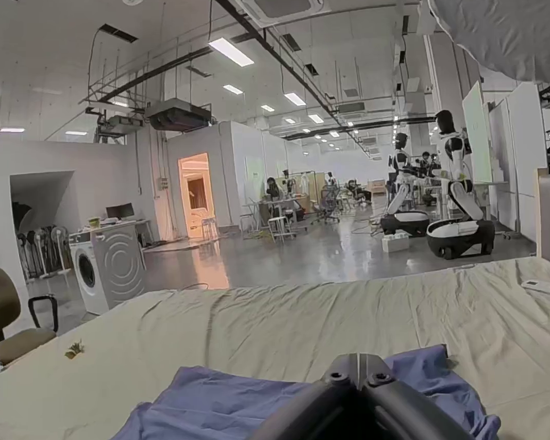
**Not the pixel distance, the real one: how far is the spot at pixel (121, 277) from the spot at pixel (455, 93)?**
The estimated distance from the spot at pixel (455, 93) to the spot at pixel (121, 277) is 6.45 metres.

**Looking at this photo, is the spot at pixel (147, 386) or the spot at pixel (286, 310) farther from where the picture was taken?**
Comparing how far the spot at pixel (147, 386) and the spot at pixel (286, 310) are from the camera, the farther is the spot at pixel (286, 310).

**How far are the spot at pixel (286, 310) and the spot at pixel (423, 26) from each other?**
The straight-line distance between the spot at pixel (286, 310) and the spot at pixel (423, 26) is 5.21 metres.

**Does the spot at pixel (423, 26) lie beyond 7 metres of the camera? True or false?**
False

